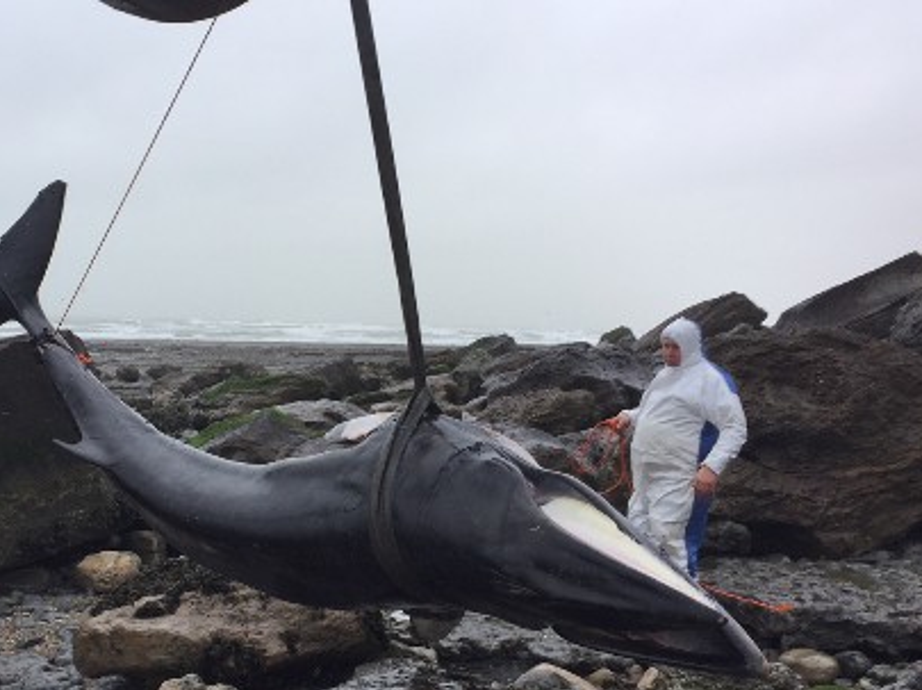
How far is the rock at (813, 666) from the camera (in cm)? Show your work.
Edges: (779, 656), (838, 676)
Physical size ≈ 33.9 cm
Size in the image = √((838 - 779)² + (676 - 656)²) = 62 px
Focal length ≈ 1120 px
Distance = focal length · physical size / size in the image = 1120 · 33.9 / 62 = 612.4 cm
